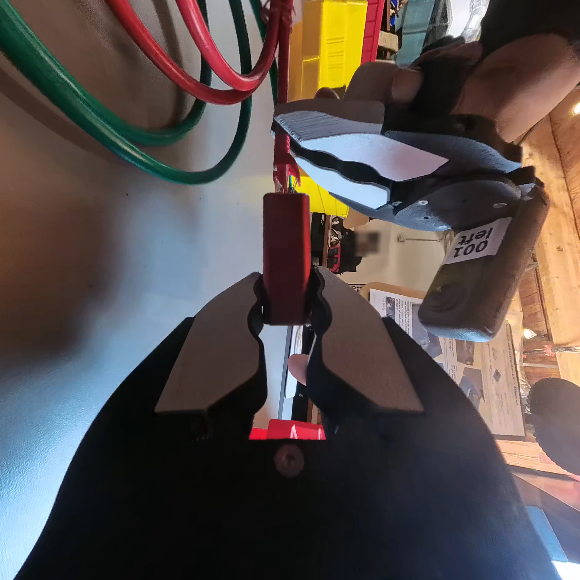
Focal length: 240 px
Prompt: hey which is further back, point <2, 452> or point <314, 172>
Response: Point <314, 172> is more distant.

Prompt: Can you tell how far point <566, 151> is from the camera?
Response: Point <566, 151> sits about 2954 mm away.

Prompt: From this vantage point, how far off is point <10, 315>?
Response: 66 mm from the camera.

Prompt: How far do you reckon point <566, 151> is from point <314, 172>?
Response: roughly 4648 mm

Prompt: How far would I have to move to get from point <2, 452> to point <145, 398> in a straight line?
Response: Close to 42 mm.

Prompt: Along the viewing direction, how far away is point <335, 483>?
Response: Roughly 46 mm.

